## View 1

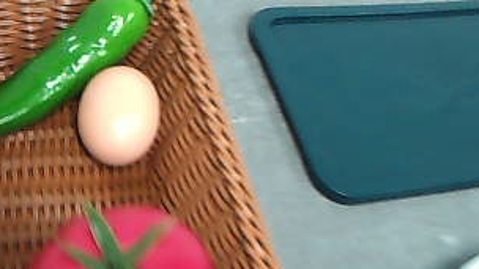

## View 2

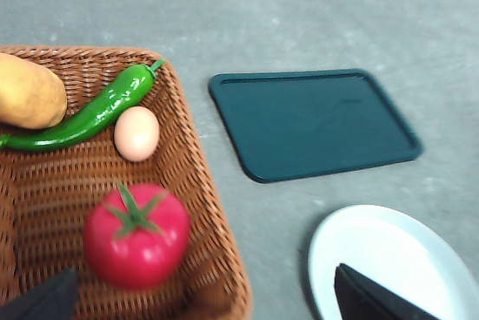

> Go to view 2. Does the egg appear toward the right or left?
left
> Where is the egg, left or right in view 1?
left
